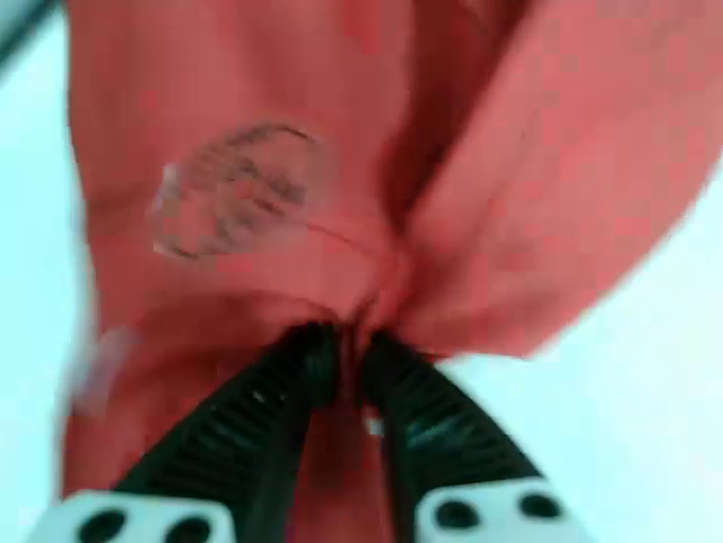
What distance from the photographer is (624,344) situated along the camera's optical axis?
0.420 ft

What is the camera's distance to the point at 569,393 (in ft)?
0.426

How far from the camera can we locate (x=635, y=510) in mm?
121

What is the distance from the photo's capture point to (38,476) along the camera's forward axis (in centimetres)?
16.4

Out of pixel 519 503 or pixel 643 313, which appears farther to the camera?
pixel 643 313

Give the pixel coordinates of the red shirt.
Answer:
(249, 192)

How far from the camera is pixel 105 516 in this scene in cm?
7.4

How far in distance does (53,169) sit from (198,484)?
140mm

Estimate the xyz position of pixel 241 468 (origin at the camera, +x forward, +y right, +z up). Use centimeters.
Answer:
(8.6, -2.0, -3.3)

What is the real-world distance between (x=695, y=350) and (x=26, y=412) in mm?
197

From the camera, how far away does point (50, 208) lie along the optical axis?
0.174 metres

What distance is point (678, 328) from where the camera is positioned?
125mm

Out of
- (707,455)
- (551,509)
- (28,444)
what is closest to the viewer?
(551,509)

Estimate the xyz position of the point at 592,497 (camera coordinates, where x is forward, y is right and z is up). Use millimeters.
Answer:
(124, 56, -54)

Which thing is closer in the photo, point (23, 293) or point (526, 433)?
point (526, 433)

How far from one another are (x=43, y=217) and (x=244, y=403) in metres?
0.121

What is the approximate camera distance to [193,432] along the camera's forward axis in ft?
0.302
